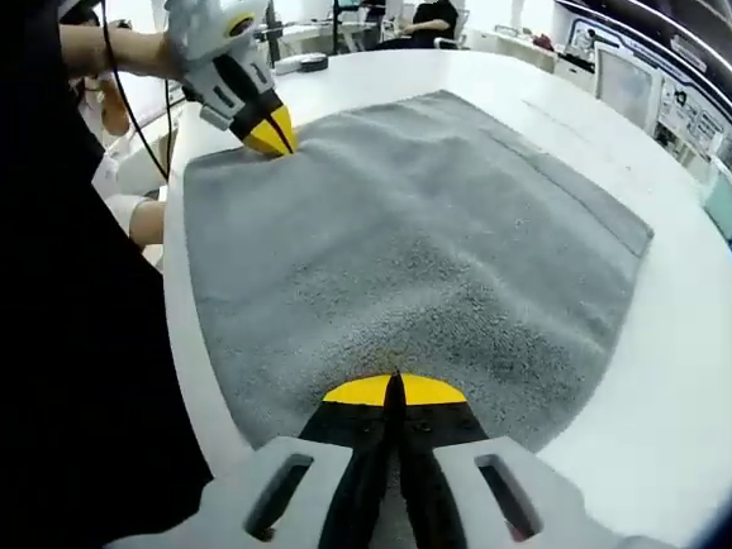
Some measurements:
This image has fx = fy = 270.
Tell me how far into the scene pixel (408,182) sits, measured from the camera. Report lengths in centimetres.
I'd say 19.6cm.
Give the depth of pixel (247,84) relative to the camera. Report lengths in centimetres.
Roughly 18.1cm.
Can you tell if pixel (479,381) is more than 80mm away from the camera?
yes
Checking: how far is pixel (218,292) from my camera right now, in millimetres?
151mm, roughly.
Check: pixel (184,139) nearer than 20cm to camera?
no
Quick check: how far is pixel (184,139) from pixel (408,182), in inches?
14.0in
